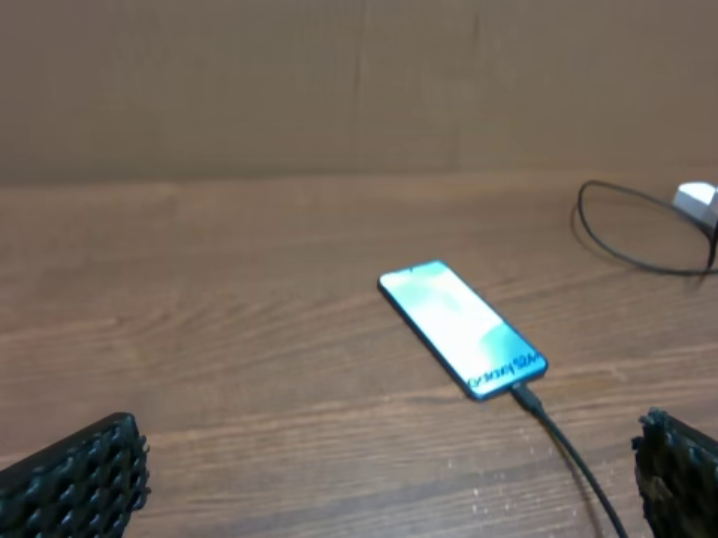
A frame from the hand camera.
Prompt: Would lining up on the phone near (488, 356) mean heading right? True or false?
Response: True.

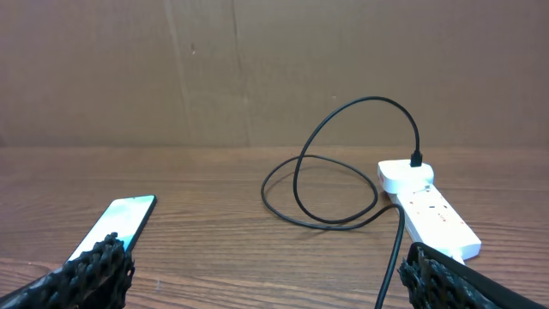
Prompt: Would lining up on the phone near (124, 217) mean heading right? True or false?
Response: False.

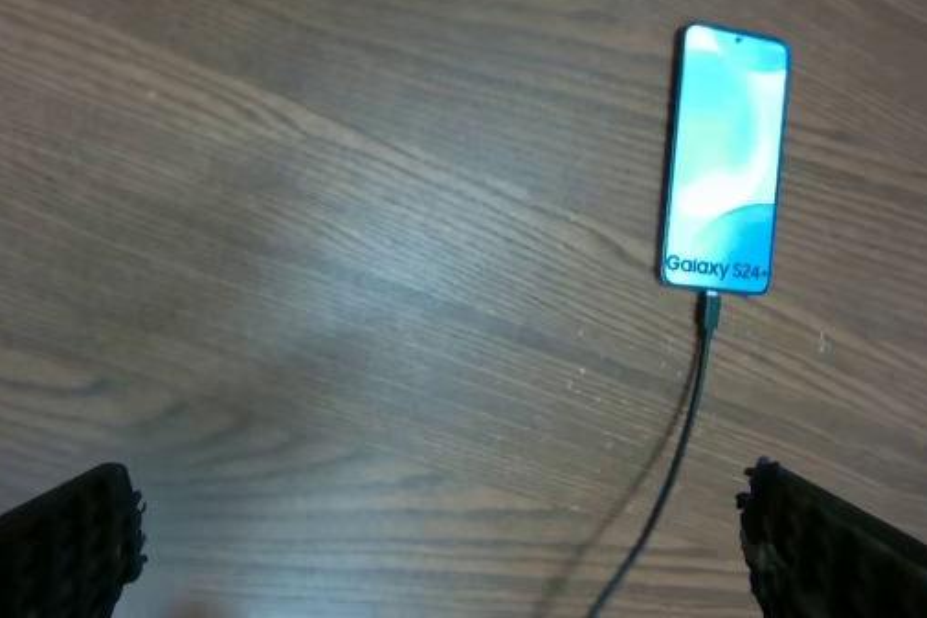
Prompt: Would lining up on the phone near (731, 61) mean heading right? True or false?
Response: True.

